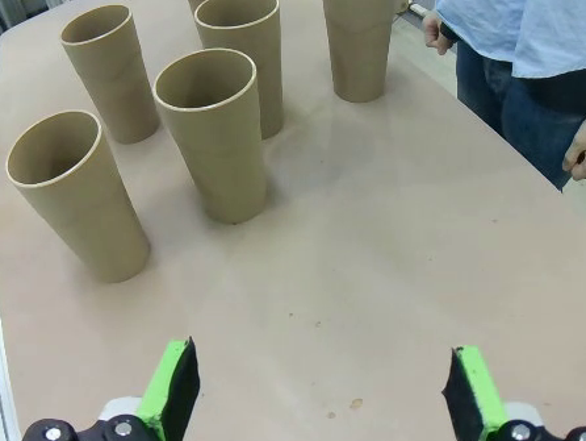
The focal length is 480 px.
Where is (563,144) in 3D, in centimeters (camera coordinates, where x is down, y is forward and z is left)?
(-11.9, 66.3, -43.3)

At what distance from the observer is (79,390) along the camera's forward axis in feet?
1.267

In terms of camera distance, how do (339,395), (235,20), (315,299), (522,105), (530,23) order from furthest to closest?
(522,105), (530,23), (235,20), (315,299), (339,395)

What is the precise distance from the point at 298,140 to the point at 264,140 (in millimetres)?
41

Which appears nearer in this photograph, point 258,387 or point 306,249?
point 258,387

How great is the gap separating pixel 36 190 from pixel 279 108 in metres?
0.307

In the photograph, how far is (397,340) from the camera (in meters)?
0.396

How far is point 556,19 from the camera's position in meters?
0.518

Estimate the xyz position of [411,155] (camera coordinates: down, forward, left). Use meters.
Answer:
(-0.073, 0.524, -0.136)

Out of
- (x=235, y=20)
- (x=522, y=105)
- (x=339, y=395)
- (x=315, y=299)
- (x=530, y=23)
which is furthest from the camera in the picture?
(x=522, y=105)

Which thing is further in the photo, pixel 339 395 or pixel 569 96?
pixel 569 96

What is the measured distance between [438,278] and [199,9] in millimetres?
365

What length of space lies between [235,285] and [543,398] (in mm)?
300

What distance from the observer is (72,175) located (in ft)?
1.064

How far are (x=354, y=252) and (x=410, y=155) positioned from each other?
0.478 feet

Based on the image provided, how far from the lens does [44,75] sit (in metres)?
0.710

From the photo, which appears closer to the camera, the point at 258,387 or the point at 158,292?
the point at 258,387

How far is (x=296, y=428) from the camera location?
35.7 centimetres

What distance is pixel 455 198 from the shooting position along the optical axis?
1.584ft

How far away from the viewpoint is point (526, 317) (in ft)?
1.287

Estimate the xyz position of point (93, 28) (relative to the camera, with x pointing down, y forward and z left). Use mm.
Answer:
(-231, 504, 242)

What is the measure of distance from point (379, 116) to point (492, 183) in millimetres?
164

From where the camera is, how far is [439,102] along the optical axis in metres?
0.578
